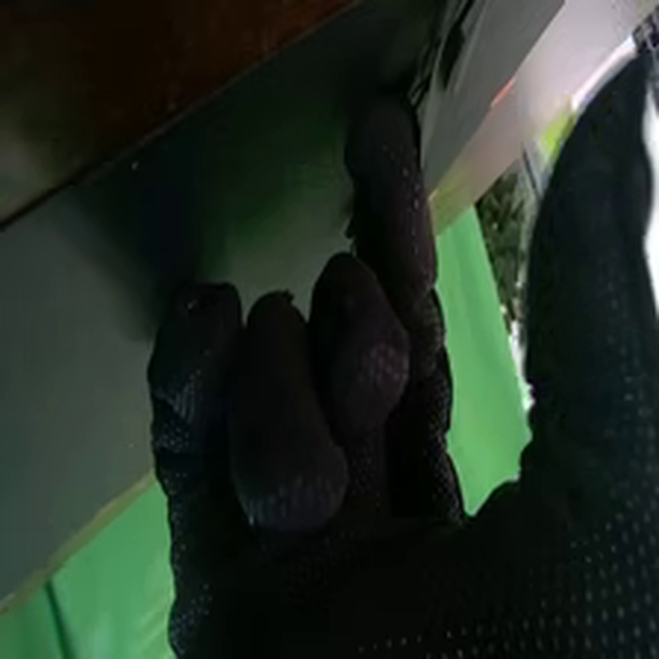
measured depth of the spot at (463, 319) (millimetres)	1323
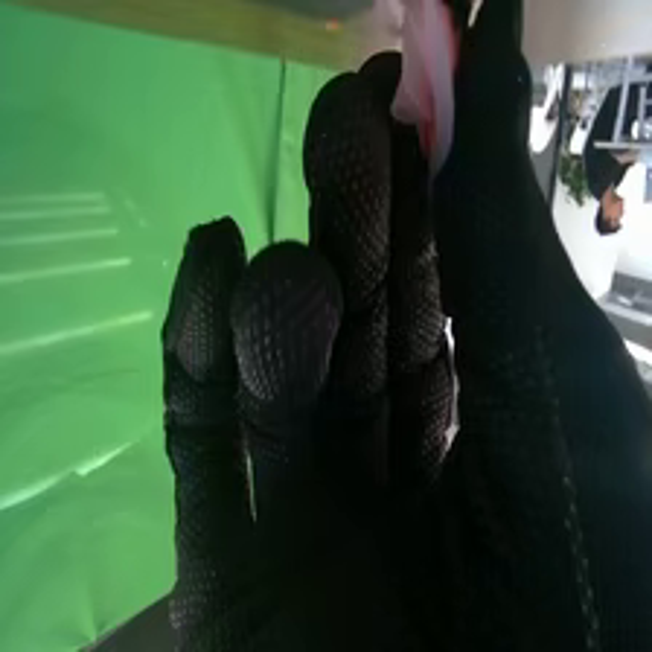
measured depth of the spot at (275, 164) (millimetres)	1209
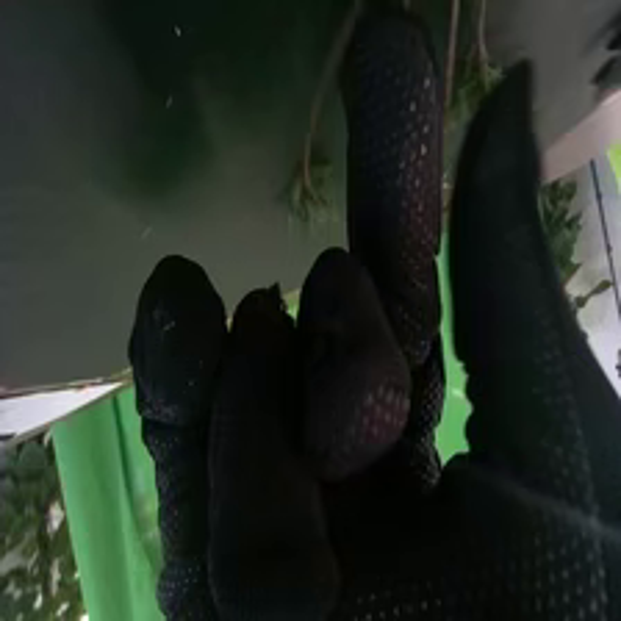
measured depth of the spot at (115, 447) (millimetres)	1205
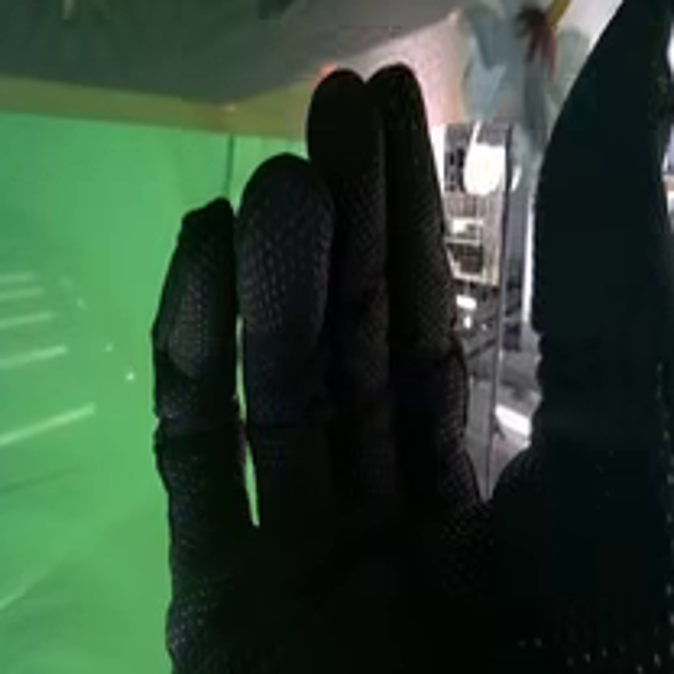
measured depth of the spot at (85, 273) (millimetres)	994
